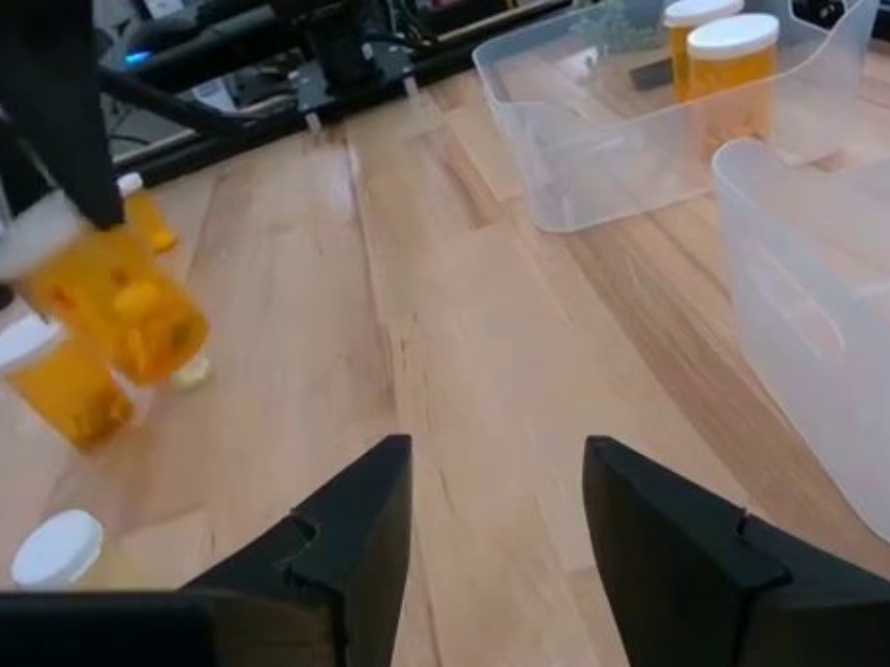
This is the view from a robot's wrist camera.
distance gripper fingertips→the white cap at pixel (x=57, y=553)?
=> Approximately 16.2cm.
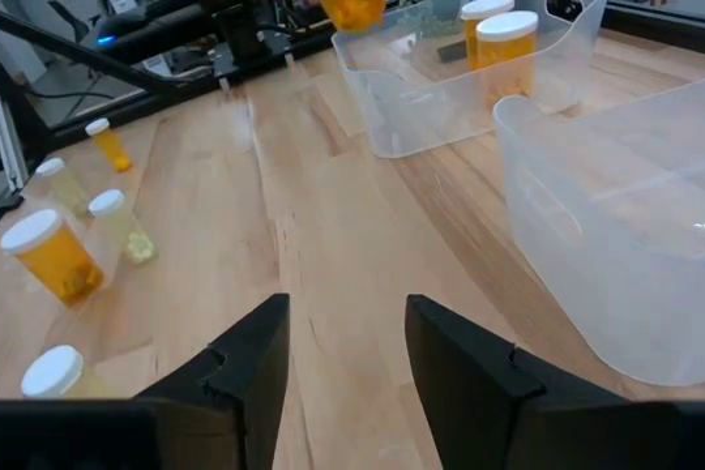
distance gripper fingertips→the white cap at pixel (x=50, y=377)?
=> Approximately 16.1cm.
